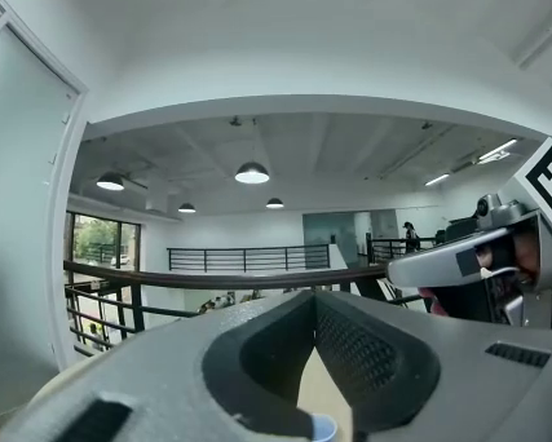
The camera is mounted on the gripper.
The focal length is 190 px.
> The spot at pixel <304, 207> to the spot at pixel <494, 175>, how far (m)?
6.88 m
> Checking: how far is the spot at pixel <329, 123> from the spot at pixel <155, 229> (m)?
6.50 m
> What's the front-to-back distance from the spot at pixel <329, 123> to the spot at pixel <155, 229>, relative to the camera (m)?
2.79 m
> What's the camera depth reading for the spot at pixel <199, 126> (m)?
3.65 m
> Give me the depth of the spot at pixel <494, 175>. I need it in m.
3.95 m
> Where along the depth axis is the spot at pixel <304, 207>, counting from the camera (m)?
6.77 m
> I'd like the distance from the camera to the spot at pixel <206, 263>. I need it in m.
7.09 m
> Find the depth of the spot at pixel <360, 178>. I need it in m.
6.64 m
